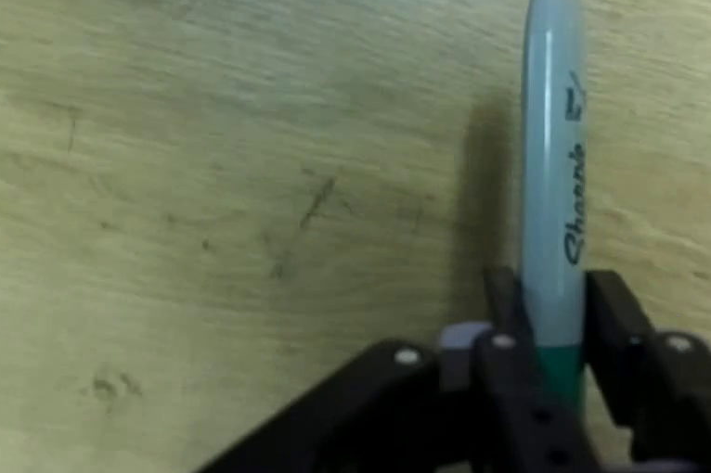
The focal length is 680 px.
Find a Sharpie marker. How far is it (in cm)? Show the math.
Pixel: (552, 148)
Opposite edges: (519, 196), (584, 196)
Span in pixels = 584 - 519 = 65 px
Actual span ~ 1.5 cm
Depth = focal length * actual span / span in pixels = 680 * 1.5 / 65 = 15.7 cm
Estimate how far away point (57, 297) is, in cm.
24.5
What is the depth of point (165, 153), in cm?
23.5
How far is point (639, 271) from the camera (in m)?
0.254
